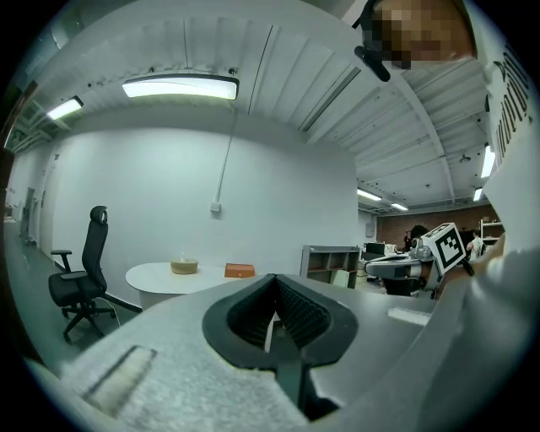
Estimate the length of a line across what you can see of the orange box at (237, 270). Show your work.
True size ~ 23.7 cm
Edges: (225, 270), (254, 271)
Size in pixels = sqrt((254 - 225)**2 + (271 - 270)**2) = 29 px
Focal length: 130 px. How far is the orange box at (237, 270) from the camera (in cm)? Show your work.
Depth = focal length * true size / size in pixels = 130 * 23.7 / 29 = 106.2 cm
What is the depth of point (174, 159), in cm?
111.2
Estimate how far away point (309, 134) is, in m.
1.577
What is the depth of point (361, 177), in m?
2.662
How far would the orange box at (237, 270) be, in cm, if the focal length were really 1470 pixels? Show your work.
Depth = focal length * true size / size in pixels = 1470 * 23.7 / 29 = 1201.3 cm
